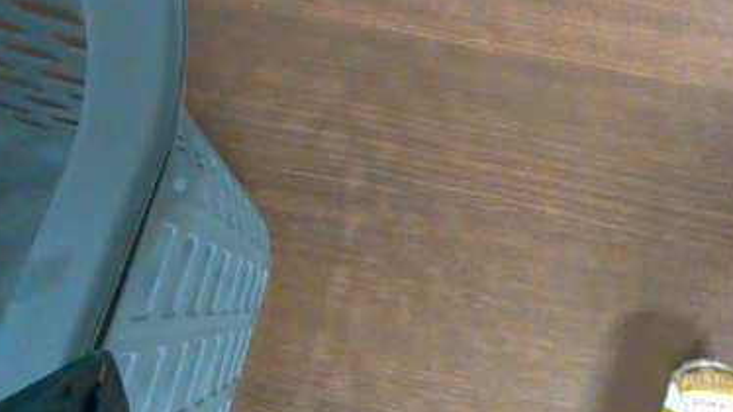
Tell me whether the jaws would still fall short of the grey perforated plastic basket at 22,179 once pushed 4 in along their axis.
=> Yes
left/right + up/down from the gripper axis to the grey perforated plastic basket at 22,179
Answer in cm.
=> Left 25.4 cm, then down 10.6 cm
